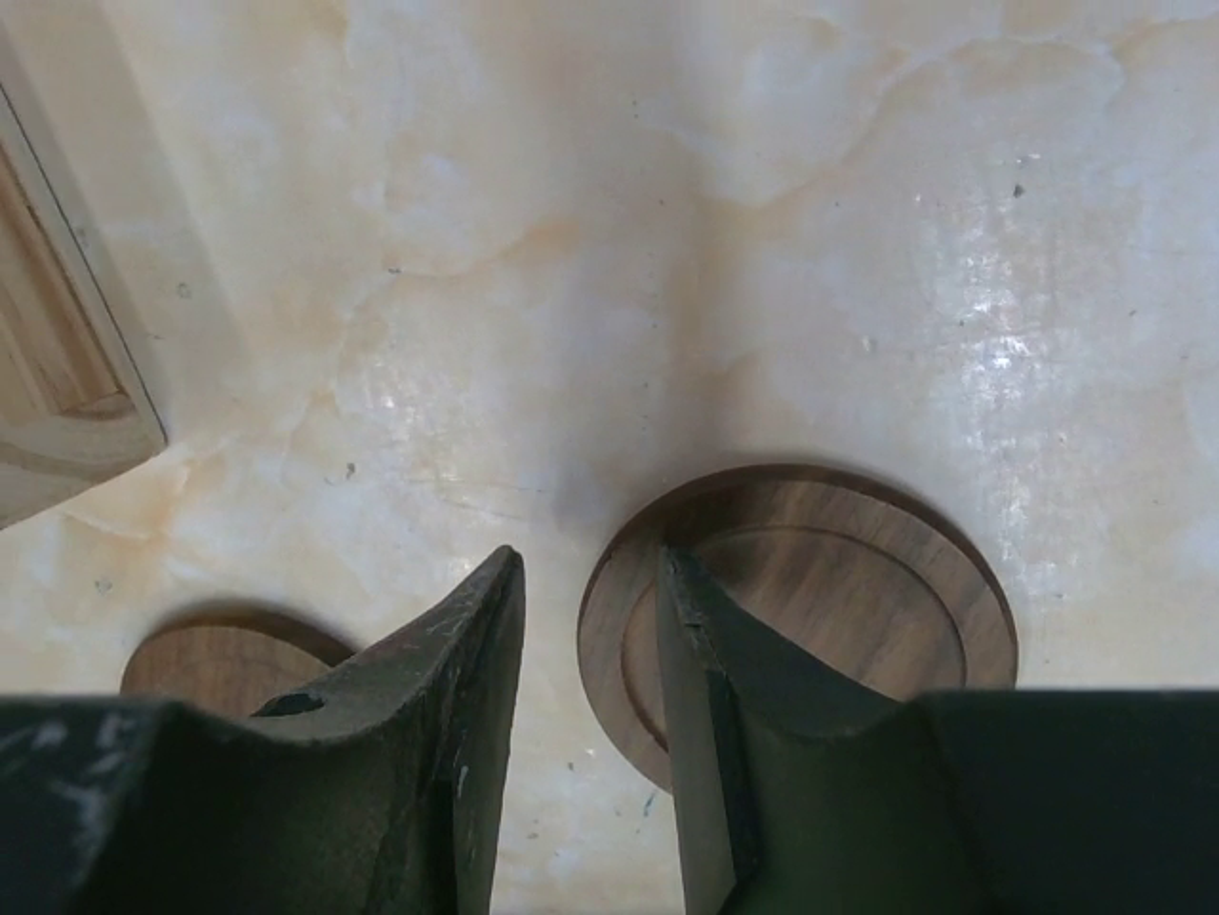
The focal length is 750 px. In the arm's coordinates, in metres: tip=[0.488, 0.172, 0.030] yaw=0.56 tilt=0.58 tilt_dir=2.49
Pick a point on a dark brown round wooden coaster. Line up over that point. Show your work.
Dark brown round wooden coaster: at (840, 601)
Where the gripper would land: (601, 544)
Error right in the image ≈ 0.050 m
Error up in the image ≈ -0.007 m
Image right, in the arm's axes = (cos(yaw), sin(yaw)) = (cos(0.56), sin(0.56)) = (0.847, 0.531)
Image up, in the arm's axes = (-sin(yaw), cos(yaw)) = (-0.531, 0.847)
Move = error right · image right + error up · image up = 0.050 · (0.847, 0.531) + (-0.007) · (-0.531, 0.847) = (0.046, 0.021) m
Target = tip + move = (0.488, 0.172) + (0.046, 0.021) = (0.534, 0.193) m
Distance to move = √(0.046² + 0.021²) = 0.051 m
Lined up before the move (within 0.02 m)? 0.051 ≥ 0.02, so no
